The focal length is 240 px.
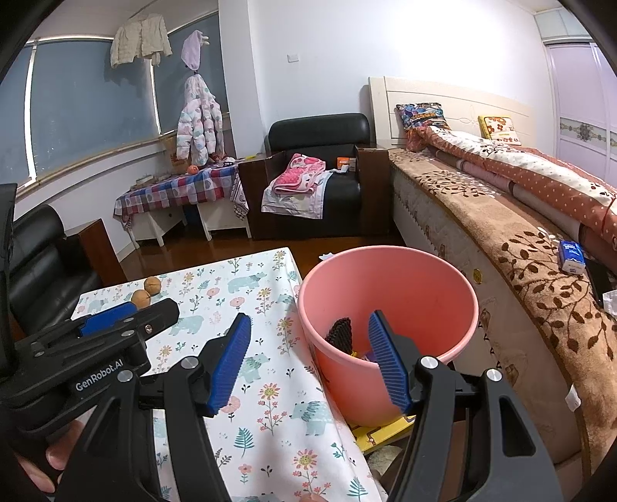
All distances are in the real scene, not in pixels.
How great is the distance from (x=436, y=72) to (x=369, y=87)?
0.66 m

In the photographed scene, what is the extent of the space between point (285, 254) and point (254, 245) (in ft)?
3.98

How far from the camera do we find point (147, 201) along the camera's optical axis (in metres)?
1.55

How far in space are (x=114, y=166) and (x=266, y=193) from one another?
154.7cm

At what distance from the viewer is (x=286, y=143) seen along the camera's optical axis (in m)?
1.72

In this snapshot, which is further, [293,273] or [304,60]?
[304,60]

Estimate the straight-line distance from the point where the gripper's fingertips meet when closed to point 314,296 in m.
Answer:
0.19

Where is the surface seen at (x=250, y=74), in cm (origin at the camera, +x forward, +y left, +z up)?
(153.5, 49.7, 152.4)

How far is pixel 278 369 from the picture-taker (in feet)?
0.77

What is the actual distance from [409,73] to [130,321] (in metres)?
2.26

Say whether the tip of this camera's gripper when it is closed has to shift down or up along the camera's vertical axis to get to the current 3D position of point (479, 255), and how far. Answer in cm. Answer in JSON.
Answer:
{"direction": "up", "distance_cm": 3.6}

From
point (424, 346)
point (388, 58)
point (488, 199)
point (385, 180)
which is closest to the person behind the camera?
point (424, 346)

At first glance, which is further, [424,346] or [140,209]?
[140,209]

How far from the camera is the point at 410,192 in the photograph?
0.99 meters

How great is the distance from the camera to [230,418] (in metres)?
0.18

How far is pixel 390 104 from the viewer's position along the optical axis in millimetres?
1520

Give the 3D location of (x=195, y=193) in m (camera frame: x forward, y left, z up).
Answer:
(1.485, 0.795, 0.427)

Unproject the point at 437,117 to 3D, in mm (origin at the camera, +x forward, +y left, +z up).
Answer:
(1399, -980, 1053)

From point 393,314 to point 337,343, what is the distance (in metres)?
0.11

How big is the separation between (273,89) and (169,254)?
164.0 cm

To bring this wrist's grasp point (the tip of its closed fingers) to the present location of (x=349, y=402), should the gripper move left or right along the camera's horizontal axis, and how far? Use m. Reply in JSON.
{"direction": "right", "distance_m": 0.051}

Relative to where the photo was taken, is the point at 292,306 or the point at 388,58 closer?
the point at 292,306

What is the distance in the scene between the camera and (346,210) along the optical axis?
4.563 feet

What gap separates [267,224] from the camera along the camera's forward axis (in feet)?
5.05

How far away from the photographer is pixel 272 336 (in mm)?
279

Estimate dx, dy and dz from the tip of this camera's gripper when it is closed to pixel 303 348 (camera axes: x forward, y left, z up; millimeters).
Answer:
(121, 8, -67)

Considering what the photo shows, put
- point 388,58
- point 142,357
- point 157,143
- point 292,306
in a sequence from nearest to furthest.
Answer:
point 142,357 → point 292,306 → point 388,58 → point 157,143
